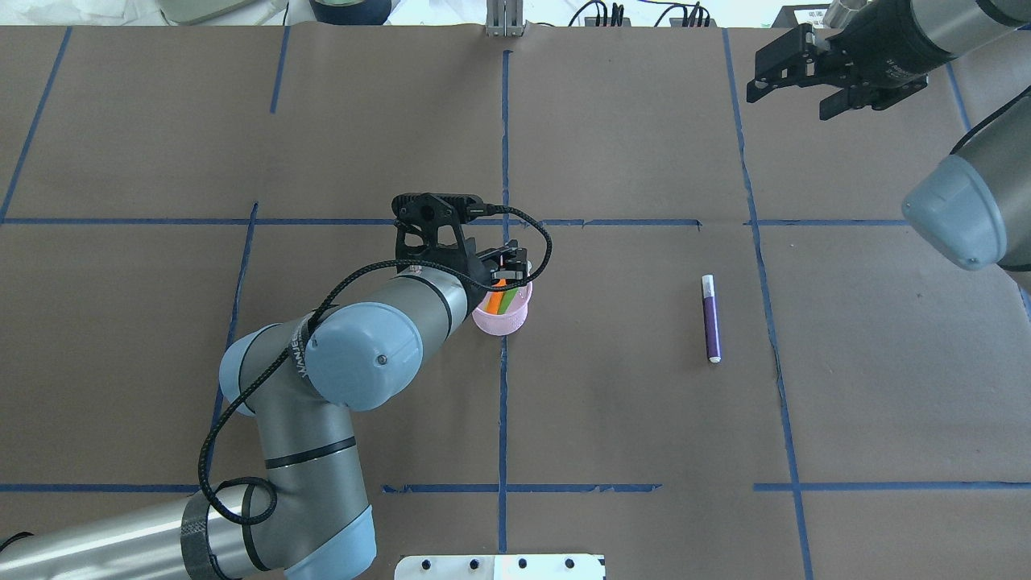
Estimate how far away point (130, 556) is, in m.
0.439
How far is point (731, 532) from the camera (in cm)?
73.8
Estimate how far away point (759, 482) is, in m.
0.762
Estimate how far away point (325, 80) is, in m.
0.989
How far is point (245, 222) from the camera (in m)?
0.893
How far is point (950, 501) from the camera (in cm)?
76.0
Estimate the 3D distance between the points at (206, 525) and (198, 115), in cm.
77.7
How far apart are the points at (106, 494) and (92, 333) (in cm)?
23.5
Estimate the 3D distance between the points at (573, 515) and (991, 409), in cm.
61.5
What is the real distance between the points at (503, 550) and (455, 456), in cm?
13.5
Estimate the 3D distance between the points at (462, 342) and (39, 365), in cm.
60.6
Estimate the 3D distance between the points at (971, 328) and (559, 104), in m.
0.730
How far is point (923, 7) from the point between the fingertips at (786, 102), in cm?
18.7
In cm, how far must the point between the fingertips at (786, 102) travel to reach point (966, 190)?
24.8
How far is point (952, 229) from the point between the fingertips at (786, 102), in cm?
25.9
